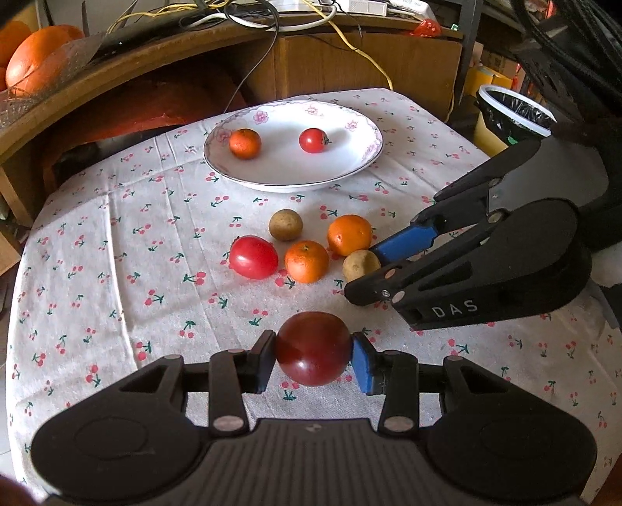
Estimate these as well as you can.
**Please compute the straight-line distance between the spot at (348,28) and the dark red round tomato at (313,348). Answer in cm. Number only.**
45.8

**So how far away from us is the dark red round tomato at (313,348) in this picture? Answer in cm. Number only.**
13.1

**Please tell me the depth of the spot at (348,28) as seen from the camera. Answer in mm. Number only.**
329

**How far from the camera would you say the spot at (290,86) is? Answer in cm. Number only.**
36.0

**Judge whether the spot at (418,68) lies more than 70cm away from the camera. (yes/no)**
no

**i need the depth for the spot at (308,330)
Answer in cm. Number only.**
13.5

